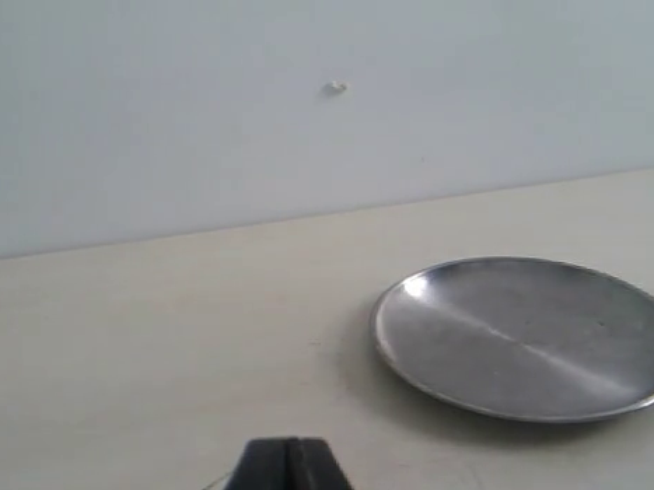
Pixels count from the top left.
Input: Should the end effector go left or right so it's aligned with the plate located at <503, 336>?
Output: right
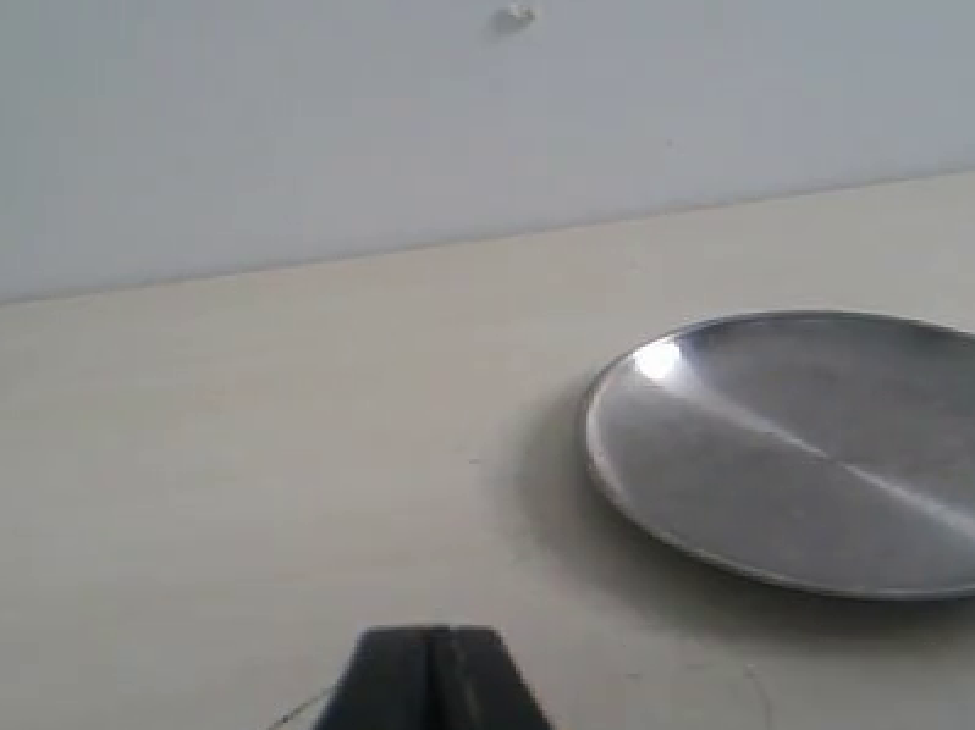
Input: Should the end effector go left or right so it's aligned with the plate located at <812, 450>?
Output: right
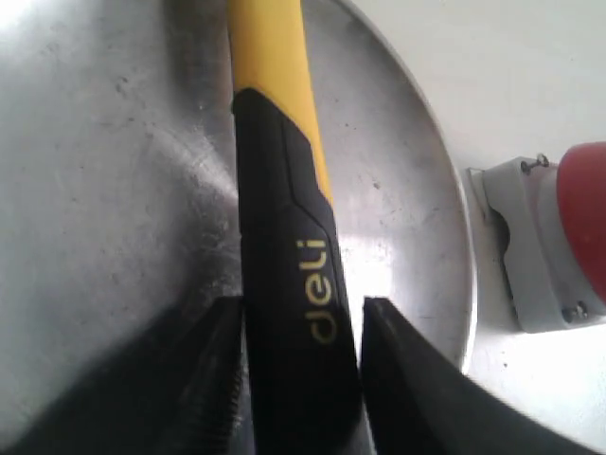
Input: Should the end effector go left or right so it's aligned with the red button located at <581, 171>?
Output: right
